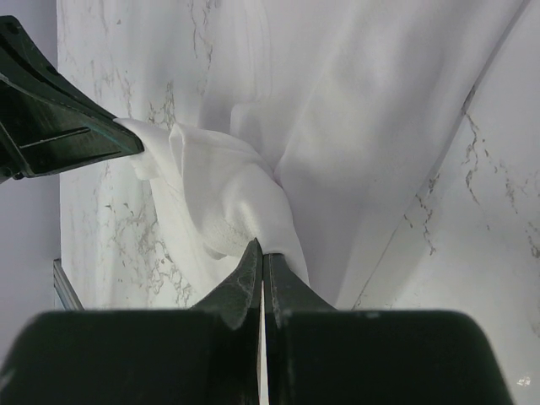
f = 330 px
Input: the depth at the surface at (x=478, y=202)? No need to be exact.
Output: Approximately 15 cm.
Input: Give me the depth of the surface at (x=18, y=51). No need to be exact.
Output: It's roughly 22 cm from the lens.
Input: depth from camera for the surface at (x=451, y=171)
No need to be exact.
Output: About 16 cm.
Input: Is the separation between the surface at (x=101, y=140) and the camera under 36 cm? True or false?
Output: True.
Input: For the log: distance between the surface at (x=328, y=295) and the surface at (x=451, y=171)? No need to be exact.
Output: I get 10 cm.
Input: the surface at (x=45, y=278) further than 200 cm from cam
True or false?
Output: False.
